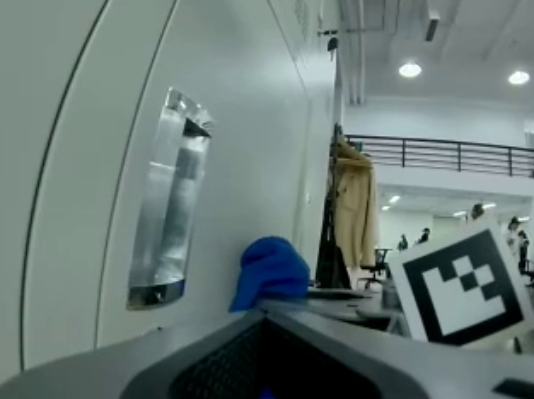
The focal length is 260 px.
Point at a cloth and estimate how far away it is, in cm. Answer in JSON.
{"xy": [268, 270], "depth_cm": 19.3}
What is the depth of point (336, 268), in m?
1.258
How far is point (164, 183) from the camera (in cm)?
12.1
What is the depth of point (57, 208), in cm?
7.2
